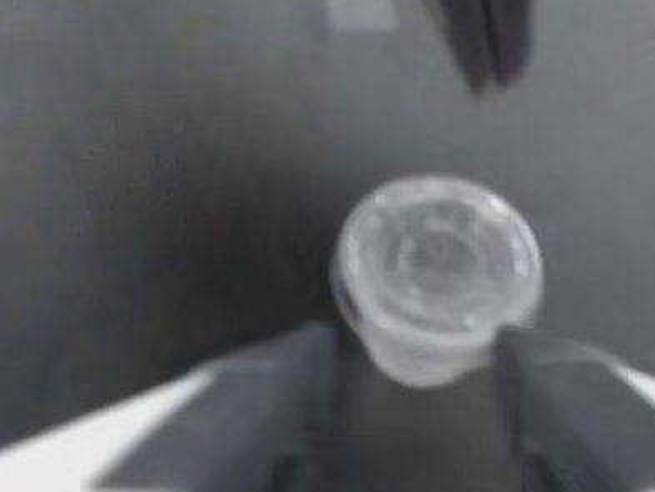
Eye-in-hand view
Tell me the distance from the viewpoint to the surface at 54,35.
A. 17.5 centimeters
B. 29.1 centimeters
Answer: B
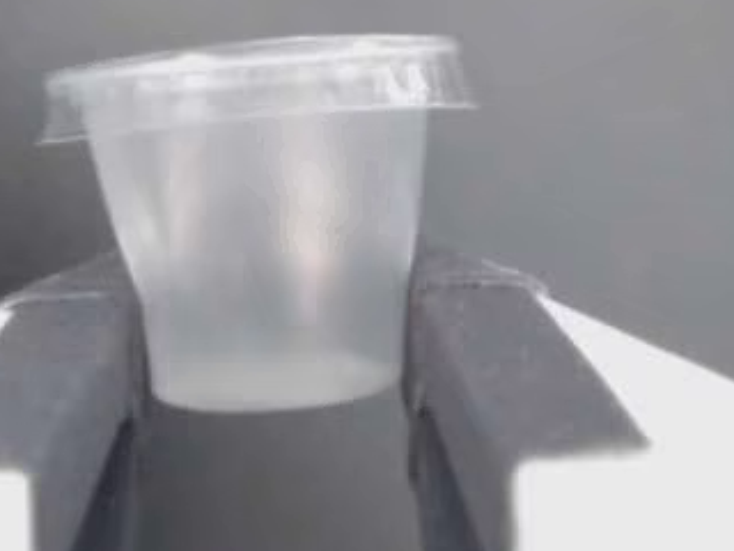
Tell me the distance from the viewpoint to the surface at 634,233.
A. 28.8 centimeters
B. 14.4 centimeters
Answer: A
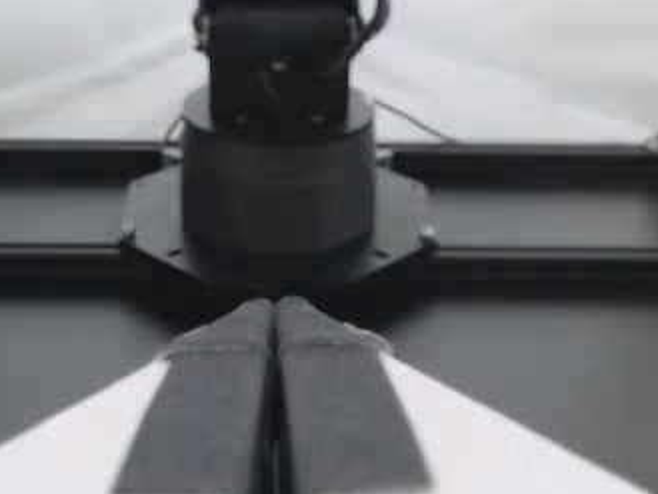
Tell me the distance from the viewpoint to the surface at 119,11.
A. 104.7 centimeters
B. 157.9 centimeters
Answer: A
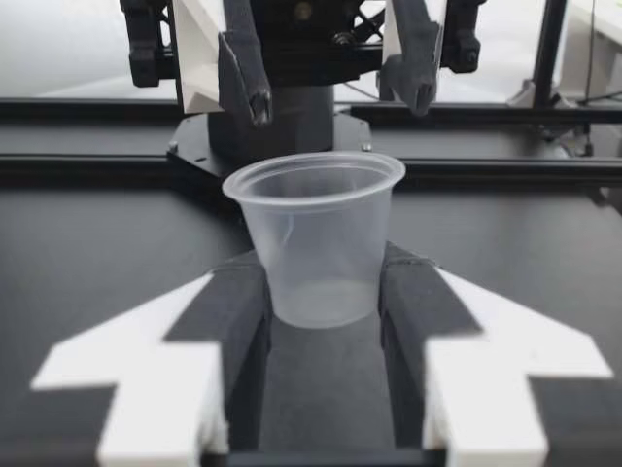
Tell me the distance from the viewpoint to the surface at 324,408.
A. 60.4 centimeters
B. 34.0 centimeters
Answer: B
